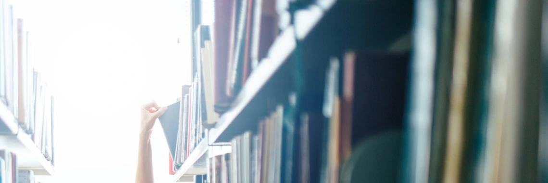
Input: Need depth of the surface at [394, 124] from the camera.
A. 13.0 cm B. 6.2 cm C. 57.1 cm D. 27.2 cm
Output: C.
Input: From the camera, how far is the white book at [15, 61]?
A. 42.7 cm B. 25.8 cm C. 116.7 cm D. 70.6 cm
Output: C.
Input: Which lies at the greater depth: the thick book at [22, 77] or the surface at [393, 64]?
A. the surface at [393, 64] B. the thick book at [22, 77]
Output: B.
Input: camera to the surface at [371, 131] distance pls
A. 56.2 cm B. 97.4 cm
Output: A.
